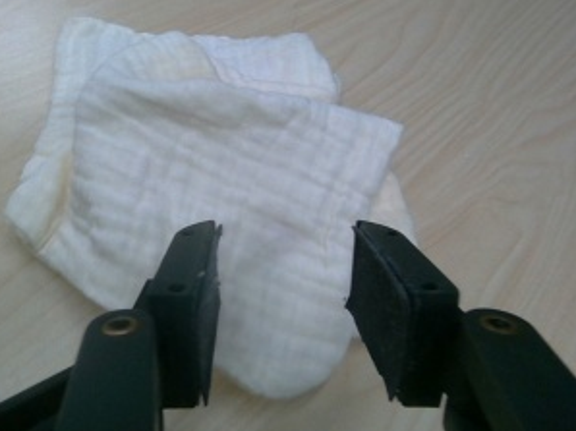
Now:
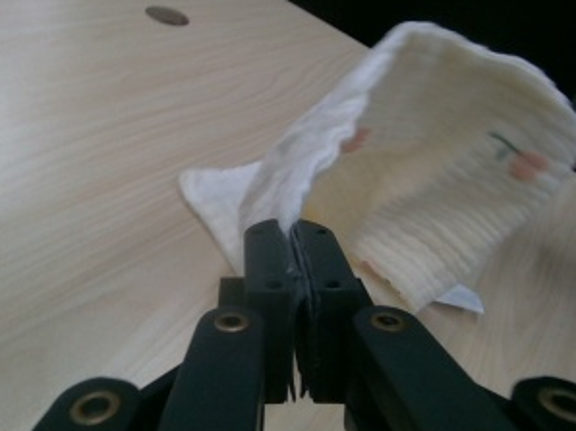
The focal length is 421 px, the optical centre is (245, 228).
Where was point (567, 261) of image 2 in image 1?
out of view
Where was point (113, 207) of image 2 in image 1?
hidden
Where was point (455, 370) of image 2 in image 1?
on the gripper
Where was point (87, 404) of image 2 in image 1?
on the gripper
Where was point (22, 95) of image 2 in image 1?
[30, 113]
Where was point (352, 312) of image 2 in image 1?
on the gripper
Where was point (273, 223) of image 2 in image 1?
on the gripper
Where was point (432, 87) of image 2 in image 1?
out of view
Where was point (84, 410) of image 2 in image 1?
on the gripper
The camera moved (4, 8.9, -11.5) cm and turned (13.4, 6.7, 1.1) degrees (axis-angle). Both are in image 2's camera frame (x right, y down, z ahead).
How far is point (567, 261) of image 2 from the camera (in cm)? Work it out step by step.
Match in image 1: out of view, so can't triangulate
Depth ≈ 35.9 cm
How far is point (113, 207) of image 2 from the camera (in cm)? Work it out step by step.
Match in image 1: hidden, so can't triangulate
Depth ≈ 25.3 cm
